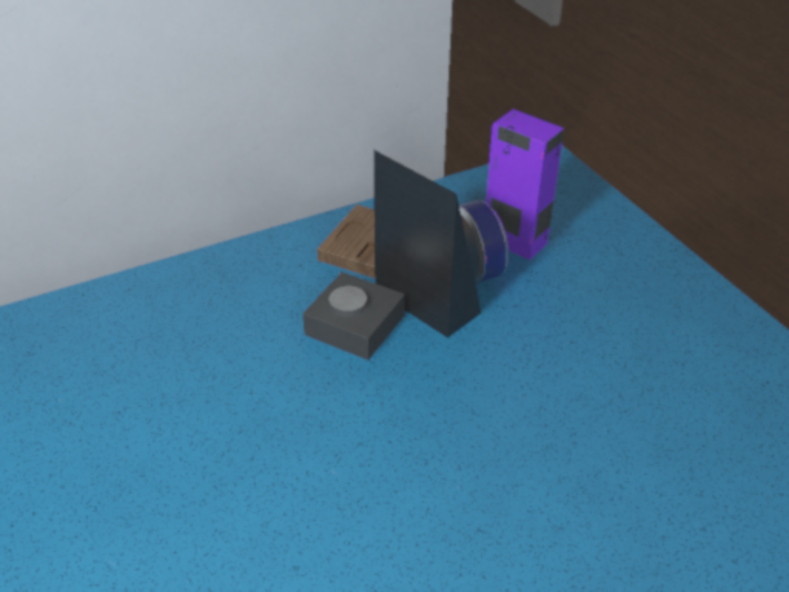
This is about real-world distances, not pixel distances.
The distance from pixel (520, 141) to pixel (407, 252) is 16.8 cm.
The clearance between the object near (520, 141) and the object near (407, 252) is 9.9 cm.
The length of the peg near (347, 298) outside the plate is 0.8 cm.
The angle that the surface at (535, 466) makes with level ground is 0 deg.
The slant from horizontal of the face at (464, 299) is 90 deg.
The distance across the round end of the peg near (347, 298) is 3.8 cm.
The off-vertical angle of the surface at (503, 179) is 0 deg.
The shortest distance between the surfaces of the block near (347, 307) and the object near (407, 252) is 0.6 cm.
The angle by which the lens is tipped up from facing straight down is 49 deg.
